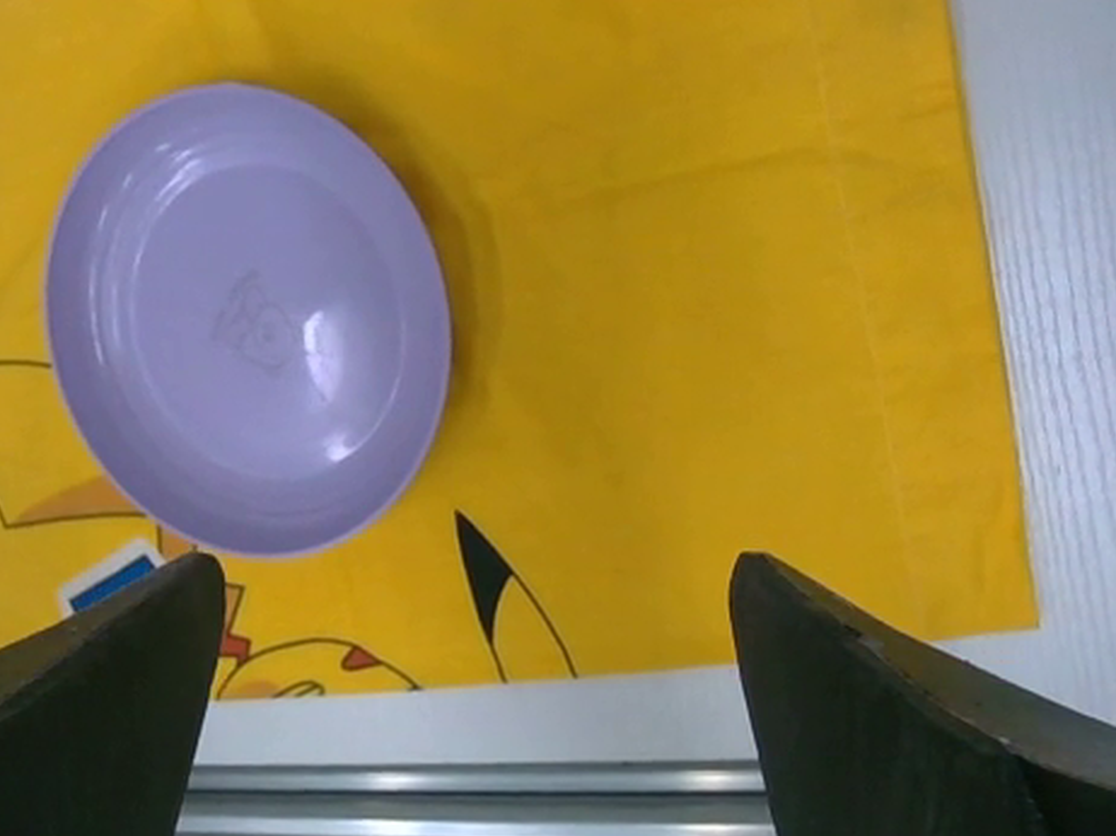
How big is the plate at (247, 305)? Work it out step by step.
True span ≈ 19.8 cm
Edges: (248, 85), (248, 554)
Span in the image = 554 − 85 = 469 px
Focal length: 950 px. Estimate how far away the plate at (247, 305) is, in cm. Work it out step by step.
Distance = focal length × true span ÷ span in the image = 950 × 19.8 ÷ 469 = 40.1 cm
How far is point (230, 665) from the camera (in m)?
0.467
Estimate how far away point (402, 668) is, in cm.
43.5
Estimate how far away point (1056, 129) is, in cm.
30.8
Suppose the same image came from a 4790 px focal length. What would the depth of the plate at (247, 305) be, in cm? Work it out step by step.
Distance = focal length × true span ÷ span in the image = 4790 × 19.8 ÷ 469 = 202.2 cm
